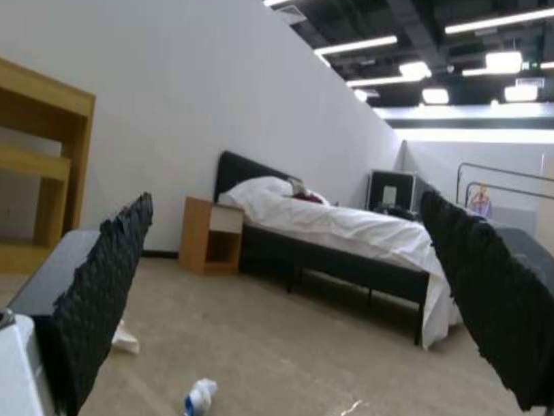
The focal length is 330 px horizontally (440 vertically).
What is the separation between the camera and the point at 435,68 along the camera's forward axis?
284.00 inches

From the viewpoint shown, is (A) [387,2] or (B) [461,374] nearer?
(B) [461,374]

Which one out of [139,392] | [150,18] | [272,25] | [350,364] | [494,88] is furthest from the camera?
[494,88]

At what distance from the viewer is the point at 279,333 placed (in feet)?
5.369

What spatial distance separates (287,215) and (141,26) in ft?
5.197

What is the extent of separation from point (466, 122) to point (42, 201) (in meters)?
7.657

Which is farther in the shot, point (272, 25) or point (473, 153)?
point (473, 153)

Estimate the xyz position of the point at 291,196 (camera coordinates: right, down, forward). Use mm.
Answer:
(141, -87, 3231)

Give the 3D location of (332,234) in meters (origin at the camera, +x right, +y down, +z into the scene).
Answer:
(0.387, 0.143, 2.373)

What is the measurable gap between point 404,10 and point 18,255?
5826 mm

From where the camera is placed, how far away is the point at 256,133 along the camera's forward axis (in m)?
3.579

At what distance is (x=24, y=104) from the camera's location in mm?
1711

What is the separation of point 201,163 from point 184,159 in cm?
18.5

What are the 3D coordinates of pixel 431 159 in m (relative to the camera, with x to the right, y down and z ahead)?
(2.977, -0.699, 6.572)

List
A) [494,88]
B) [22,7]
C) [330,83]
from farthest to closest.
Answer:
[494,88]
[330,83]
[22,7]

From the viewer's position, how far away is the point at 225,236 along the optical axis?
2.712 meters

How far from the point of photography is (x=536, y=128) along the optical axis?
6.583 meters

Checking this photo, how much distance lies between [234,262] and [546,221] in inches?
178.92

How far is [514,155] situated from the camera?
580.3 cm

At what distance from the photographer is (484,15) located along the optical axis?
18.849 feet

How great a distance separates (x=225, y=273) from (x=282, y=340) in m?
1.235

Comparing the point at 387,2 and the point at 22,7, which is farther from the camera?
the point at 387,2

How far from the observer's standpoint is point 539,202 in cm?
493.7
